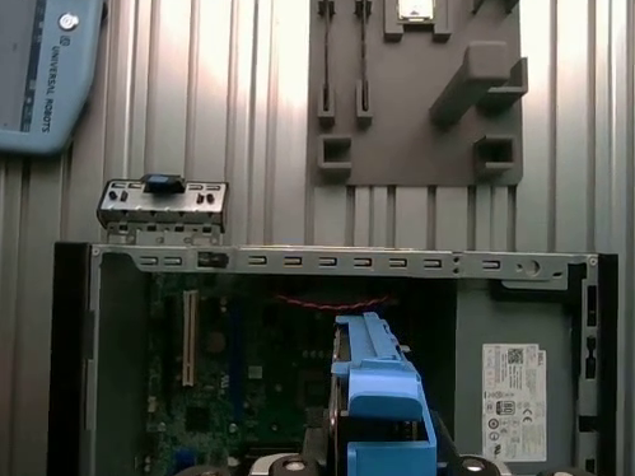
Ranking the grey power-supply box at (517, 401) and the grey fixture plate at (414, 75) by distance from the camera, which comes out farther? the grey fixture plate
Measure the teach pendant at (13, 37) to the grey power-supply box at (517, 401), straight line. A rough figure will do. ~53 centimetres
For my depth test, please say which of the motherboard at (229, 368) and the point at (449, 354) is the farther object. the motherboard at (229, 368)
What is the distance between the camera and the teach pendant at (13, 37)? A rough figure will do. ~48 centimetres
Measure how far the grey fixture plate at (414, 75) and the motherboard at (229, 368) are from each other. A rough figure will do. ~33 centimetres
